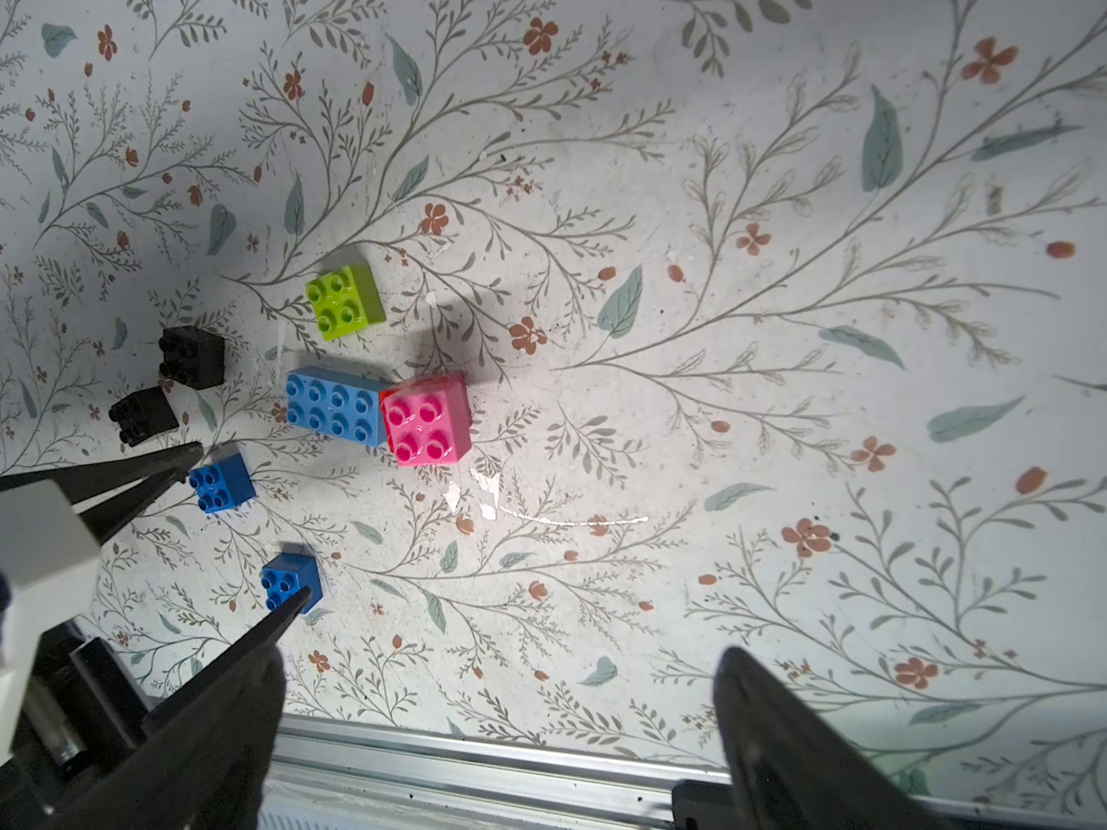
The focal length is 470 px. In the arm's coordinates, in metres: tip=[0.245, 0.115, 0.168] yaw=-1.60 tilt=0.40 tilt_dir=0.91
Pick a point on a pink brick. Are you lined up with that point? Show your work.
Pink brick: pixel (424, 407)
Going straight down, the gripper lands at: (608, 438)
Gap right in the image ~ -0.075 m
Gap up in the image ~ 0.023 m
Image right, in the arm's axes = (cos(yaw), sin(yaw)) = (cos(-1.60), sin(-1.60)) = (-0.029, -1.000)
Image up, in the arm's axes = (-sin(yaw), cos(yaw)) = (1.000, -0.029)
Move = gap right * image right + gap up * image up = -0.075 * (-0.029, -1.000) + 0.023 * (1.000, -0.029) = (0.025, 0.074) m
Target = tip + move = (0.245, 0.115) + (0.025, 0.074) = (0.270, 0.189) m
Length of the move = sqrt(0.025**2 + 0.074**2) = 0.078 m
Lined up (within 0.02 m)? 0.078 >= 0.02, so no
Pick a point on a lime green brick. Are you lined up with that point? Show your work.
Lime green brick: pixel (346, 301)
Going straight down, the gripper lands at: (608, 438)
Gap right in the image ~ -0.142 m
Gap up in the image ~ 0.065 m
Image right, in the arm's axes = (cos(yaw), sin(yaw)) = (cos(-1.60), sin(-1.60)) = (-0.029, -1.000)
Image up, in the arm's axes = (-sin(yaw), cos(yaw)) = (1.000, -0.029)
Move = gap right * image right + gap up * image up = -0.142 * (-0.029, -1.000) + 0.065 * (1.000, -0.029) = (0.069, 0.140) m
Target = tip + move = (0.245, 0.115) + (0.069, 0.140) = (0.314, 0.255) m
Length of the move = sqrt(0.069**2 + 0.140**2) = 0.156 m
Lined up (within 0.02 m)? 0.156 >= 0.02, so no
